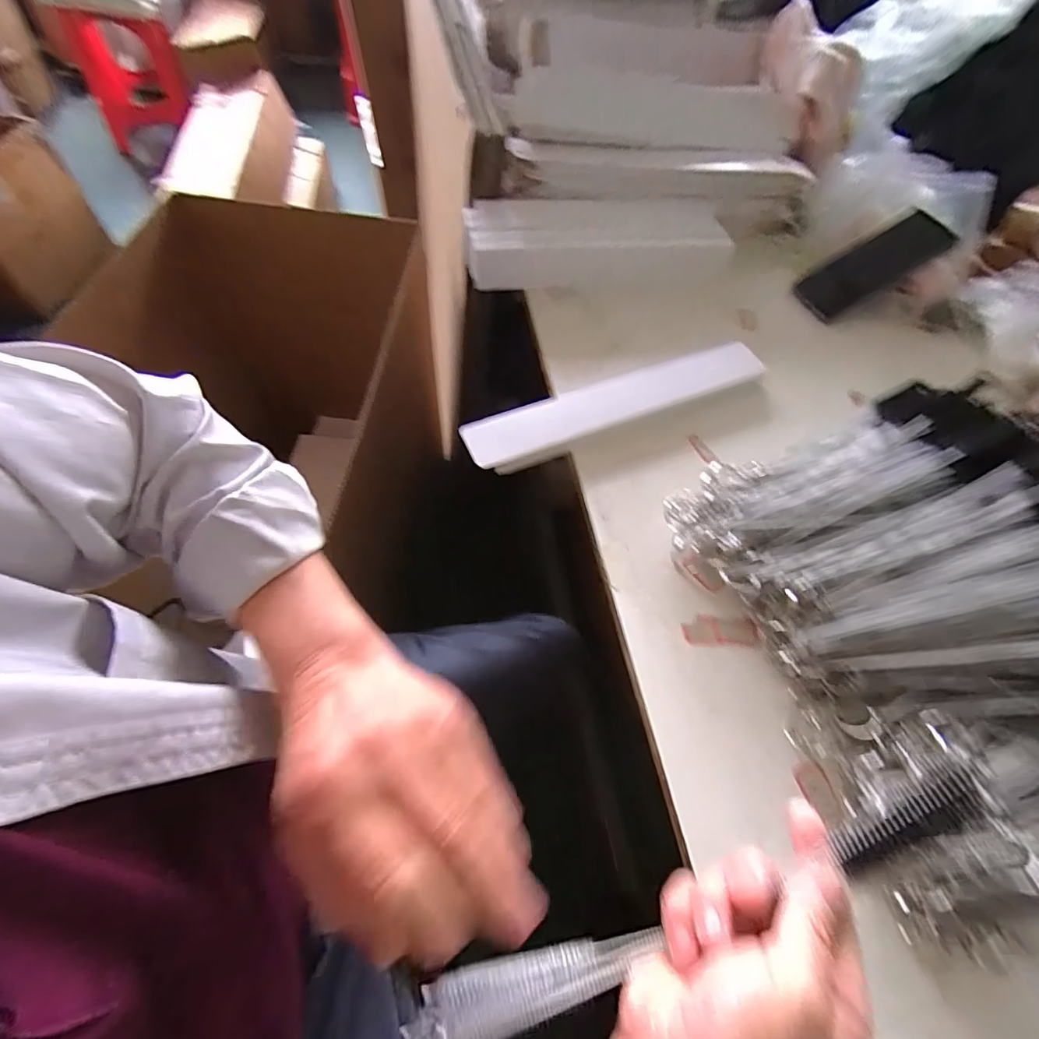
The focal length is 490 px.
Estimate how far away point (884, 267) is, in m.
0.586
